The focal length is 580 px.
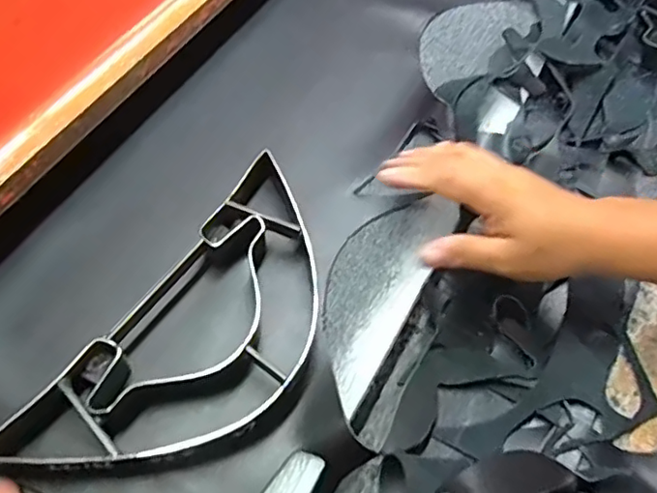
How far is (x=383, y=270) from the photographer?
0.450m

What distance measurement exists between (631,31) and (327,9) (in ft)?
1.097

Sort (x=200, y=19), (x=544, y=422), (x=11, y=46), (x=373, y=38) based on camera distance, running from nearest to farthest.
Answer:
(x=11, y=46) < (x=544, y=422) < (x=200, y=19) < (x=373, y=38)

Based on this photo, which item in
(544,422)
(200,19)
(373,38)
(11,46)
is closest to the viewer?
(11,46)

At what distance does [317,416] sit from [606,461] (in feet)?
0.622

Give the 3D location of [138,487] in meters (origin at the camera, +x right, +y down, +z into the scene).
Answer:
(-0.114, 0.144, 0.363)

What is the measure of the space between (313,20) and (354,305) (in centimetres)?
31.6

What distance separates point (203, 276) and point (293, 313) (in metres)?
0.076

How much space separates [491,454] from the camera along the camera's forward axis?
1.349 feet

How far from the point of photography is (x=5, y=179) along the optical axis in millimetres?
397

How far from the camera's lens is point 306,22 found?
58.4 cm

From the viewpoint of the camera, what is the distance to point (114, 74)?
17.87 inches

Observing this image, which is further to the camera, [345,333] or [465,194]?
[345,333]

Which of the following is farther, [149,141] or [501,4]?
[501,4]

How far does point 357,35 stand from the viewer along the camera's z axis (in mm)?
585

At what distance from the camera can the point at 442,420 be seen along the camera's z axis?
42.8cm

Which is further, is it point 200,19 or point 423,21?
point 423,21

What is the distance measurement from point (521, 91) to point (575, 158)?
0.081 m

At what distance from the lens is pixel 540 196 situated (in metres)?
0.378

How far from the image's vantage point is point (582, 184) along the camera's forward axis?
0.548 metres

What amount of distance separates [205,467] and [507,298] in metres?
0.250

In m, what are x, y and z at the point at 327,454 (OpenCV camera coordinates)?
(-0.001, 0.131, 0.381)

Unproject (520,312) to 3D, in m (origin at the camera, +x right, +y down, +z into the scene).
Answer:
(0.147, 0.050, 0.455)
